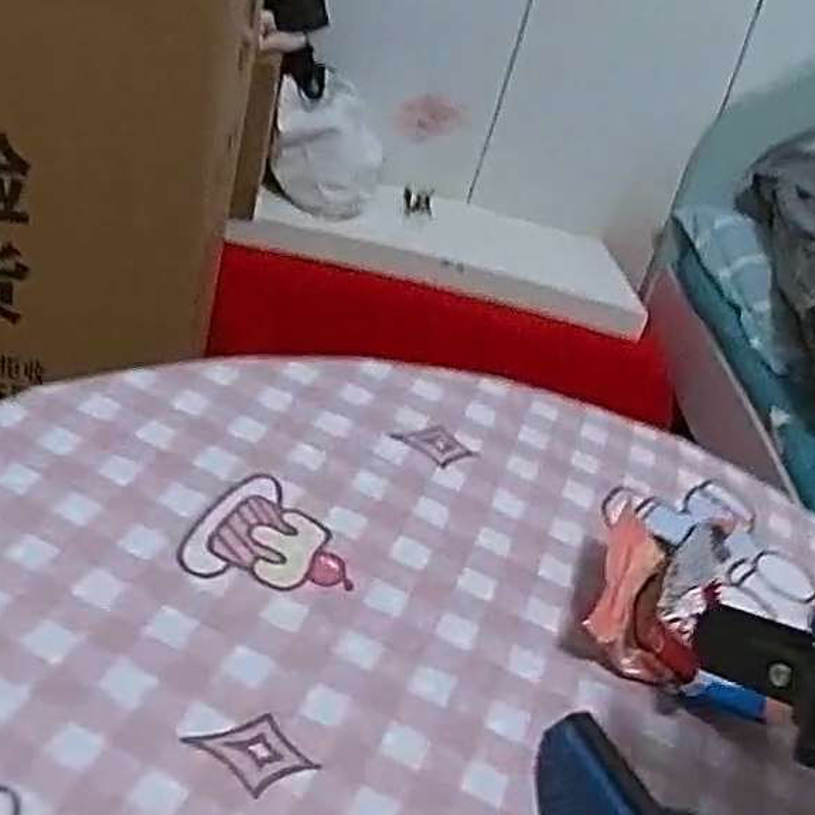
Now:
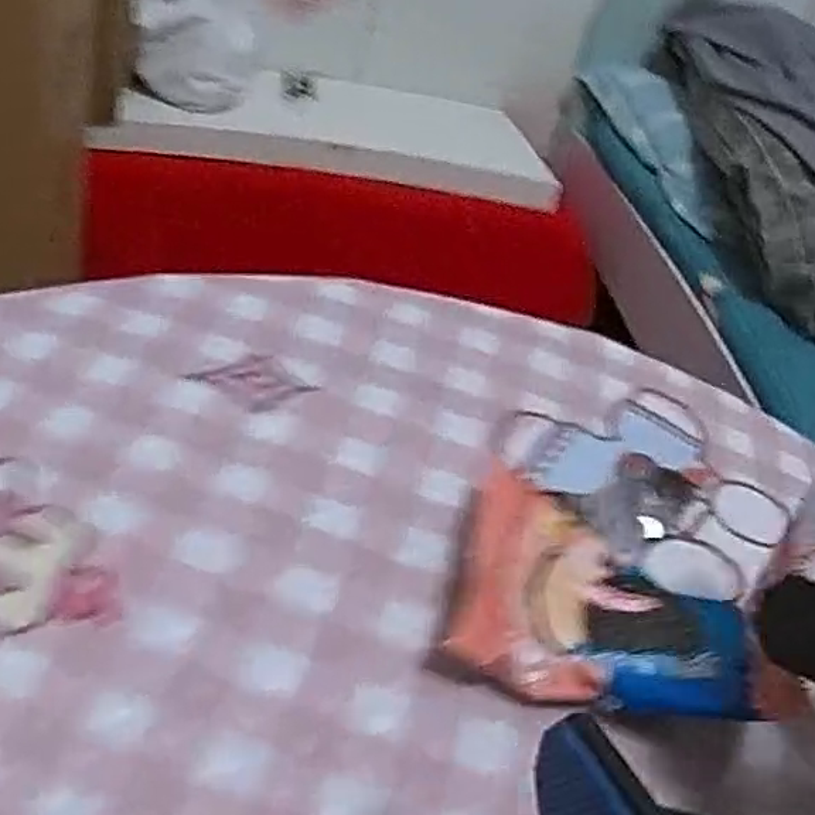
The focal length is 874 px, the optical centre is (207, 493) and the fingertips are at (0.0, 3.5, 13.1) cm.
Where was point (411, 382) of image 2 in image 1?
[545, 457]
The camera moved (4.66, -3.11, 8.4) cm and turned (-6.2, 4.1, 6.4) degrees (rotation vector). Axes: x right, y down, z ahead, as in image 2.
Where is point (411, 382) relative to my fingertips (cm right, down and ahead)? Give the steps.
Match in image 1: (545, 457)
Lens distortion: too large to triangulate
Estimated depth ≈ 25.5 cm
Right of the camera ≈ 6.1 cm
Down from the camera ≈ -3.3 cm
From the fingertips = (right, down, depth) − fingertips = (6.1, -3.3, 25.5) − (0.0, 3.5, 13.1) = (6.1, -6.8, 12.4) cm
Between the fingers? no
